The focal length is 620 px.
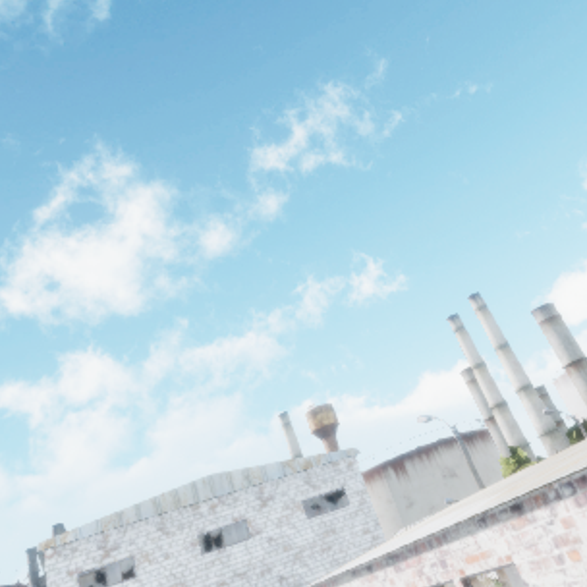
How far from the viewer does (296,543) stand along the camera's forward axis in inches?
1501

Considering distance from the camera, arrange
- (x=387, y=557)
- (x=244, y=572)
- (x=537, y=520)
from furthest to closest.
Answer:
(x=244, y=572), (x=387, y=557), (x=537, y=520)

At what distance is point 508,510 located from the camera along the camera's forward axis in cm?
982

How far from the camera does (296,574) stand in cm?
3735

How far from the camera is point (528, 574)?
383 inches

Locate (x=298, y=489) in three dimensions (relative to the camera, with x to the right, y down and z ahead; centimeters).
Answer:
(19, 1134, 3955)

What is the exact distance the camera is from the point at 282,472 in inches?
1554

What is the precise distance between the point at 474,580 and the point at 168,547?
2798 cm

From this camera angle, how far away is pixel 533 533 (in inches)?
371

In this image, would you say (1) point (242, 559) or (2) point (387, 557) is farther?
(1) point (242, 559)

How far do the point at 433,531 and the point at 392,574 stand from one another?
2546 mm

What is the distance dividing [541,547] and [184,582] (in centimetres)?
3019

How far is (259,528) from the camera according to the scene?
37.9 metres

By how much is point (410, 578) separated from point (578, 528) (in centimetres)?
526

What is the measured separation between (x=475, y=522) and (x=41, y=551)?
30.2 meters

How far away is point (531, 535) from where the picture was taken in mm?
9466

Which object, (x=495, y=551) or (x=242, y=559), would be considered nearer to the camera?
(x=495, y=551)

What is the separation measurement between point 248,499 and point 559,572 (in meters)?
31.1

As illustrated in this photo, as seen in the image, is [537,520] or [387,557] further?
[387,557]

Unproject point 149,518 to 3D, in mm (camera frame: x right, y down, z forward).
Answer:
(-8087, 12069, 36536)

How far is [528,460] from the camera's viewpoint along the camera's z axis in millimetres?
62412

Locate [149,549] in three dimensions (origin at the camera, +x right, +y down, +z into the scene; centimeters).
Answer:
(-788, 1340, 3584)

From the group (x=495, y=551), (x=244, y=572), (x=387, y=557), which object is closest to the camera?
(x=495, y=551)
